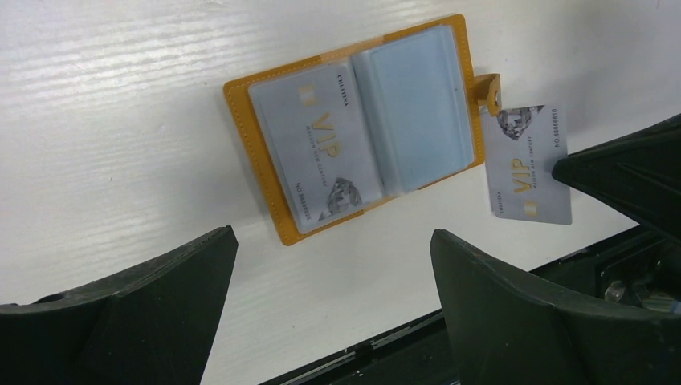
Reading the scene right to left like a line of text, which comes first, the silvery VIP card located at (x=526, y=139) or the silvery credit card located at (x=306, y=103)?
the silvery VIP card
To push the silvery VIP card located at (x=526, y=139) aside, should the gripper travel along the right or left part of the frame?
right
